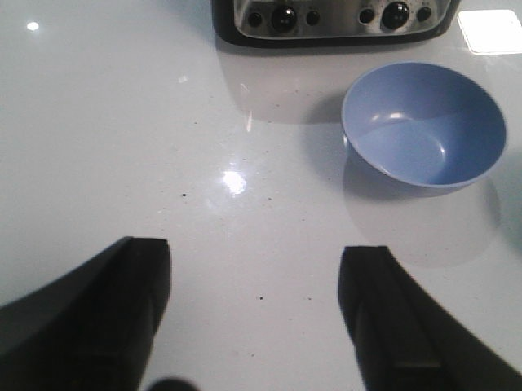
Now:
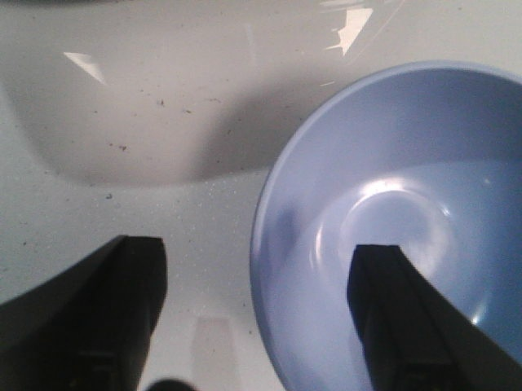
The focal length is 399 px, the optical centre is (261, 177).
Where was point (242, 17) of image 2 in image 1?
[331, 64]
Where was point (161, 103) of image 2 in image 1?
[292, 91]
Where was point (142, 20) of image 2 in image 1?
[286, 62]
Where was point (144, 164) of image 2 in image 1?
[282, 112]
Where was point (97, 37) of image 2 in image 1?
[266, 67]
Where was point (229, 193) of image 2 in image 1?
[321, 127]
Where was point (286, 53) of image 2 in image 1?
[351, 78]
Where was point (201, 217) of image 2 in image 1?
[307, 135]
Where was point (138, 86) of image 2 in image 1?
[282, 85]
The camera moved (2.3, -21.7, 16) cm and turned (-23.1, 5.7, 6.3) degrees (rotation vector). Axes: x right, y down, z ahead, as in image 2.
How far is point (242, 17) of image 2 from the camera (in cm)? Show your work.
Match in image 1: (331, 64)
Lens distortion: small
Without the rotation = (331, 64) rotated by (23.1, -5.7, -6.3) degrees = (276, -149)
Shift in y = -149 - 17 = -166 px
Pixels from centre = -149 - 177 = -326 px
Depth = (focal length · move down - pixels from centre · move ahead) / shift = (399 · (-21.7) - (-326) · 16) / (-166) = (-8658.3 - (-5216)) / (-166) = -3442.3 / (-166) = 20.7 cm
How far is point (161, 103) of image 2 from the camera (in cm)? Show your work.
Match in image 1: (292, 91)
Lens distortion: small
Without the rotation = (292, 91) rotated by (23.1, -5.7, -6.3) degrees = (232, -106)
Shift in y = -106 - 103 = -209 px
Pixels from centre = -106 - 177 = -283 px
Depth = (focal length · move down - pixels from centre · move ahead) / shift = (399 · (-21.7) - (-283) · 16) / (-209) = (-8658.3 - (-4528)) / (-209) = -4130.3 / (-209) = 19.8 cm
